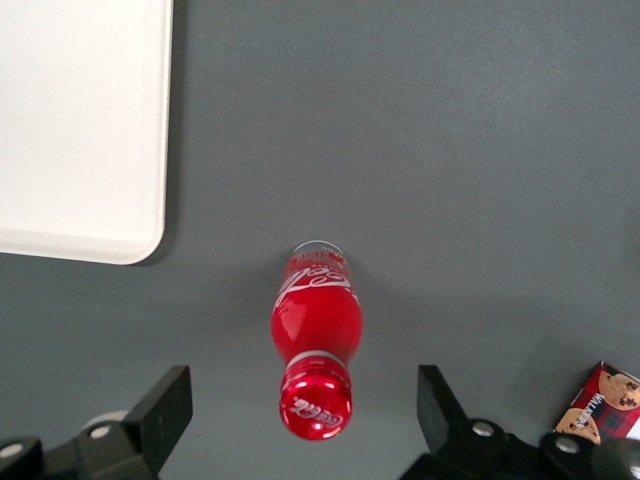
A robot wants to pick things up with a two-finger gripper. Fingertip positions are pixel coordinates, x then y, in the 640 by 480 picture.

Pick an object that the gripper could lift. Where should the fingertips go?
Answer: [[257, 357], [370, 349]]

